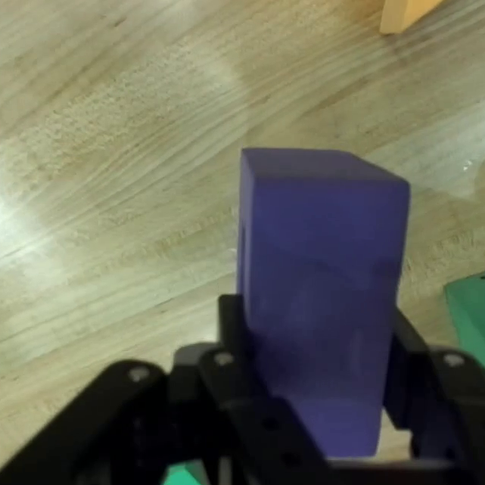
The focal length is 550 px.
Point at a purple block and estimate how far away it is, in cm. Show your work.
Location: (322, 201)
Opposite edges: (244, 299), (395, 306)
Span in the image = sqrt((395 - 244)^2 + (306 - 299)^2) = 151 px
Physical span ≈ 3.8 cm
Depth = focal length * physical span / span in the image = 550 * 3.8 / 151 = 13.8 cm
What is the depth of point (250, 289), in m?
0.138
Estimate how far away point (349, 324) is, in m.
0.139
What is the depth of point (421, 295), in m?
0.278
